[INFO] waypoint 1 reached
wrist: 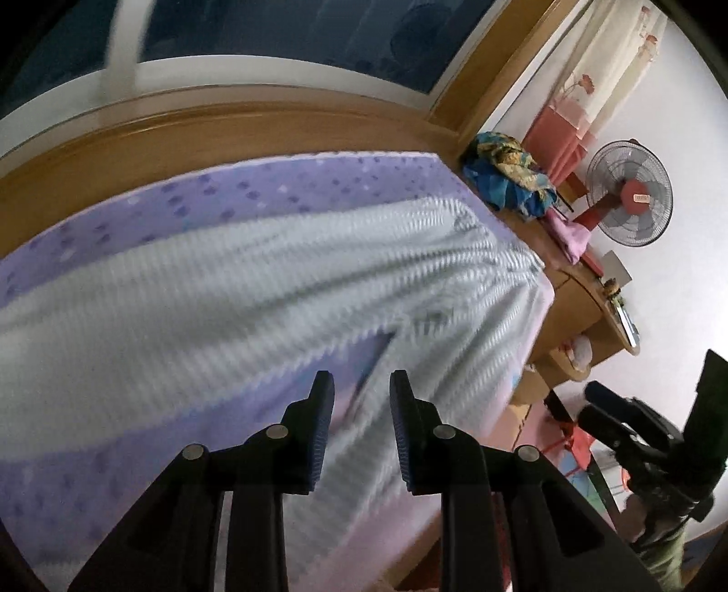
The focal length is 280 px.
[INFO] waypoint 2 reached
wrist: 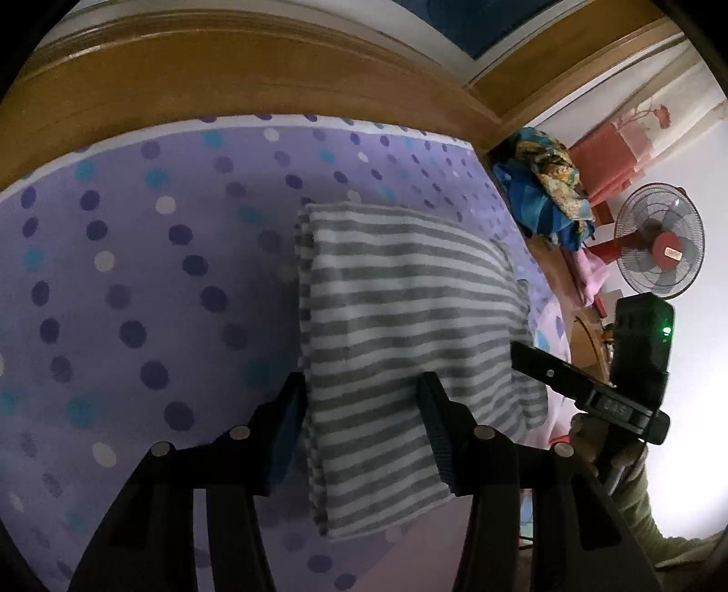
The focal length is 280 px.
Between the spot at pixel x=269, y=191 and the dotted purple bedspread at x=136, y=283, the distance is 8.4 cm.
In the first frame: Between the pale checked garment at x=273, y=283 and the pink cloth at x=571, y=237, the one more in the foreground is the pale checked garment.
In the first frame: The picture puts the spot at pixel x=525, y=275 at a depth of 43.8 cm.
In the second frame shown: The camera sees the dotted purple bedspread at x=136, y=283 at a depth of 8.4 cm.
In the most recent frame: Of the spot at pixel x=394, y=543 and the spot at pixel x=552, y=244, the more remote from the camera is the spot at pixel x=552, y=244.
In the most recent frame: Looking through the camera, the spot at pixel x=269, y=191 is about 13.7 cm away.
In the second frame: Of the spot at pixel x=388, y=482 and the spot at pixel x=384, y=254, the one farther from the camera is the spot at pixel x=384, y=254.
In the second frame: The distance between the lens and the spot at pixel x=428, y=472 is 10.7 cm.
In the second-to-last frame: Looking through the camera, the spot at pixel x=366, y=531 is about 15.3 cm away.
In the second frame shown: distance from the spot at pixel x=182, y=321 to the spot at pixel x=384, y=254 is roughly 9.2 cm
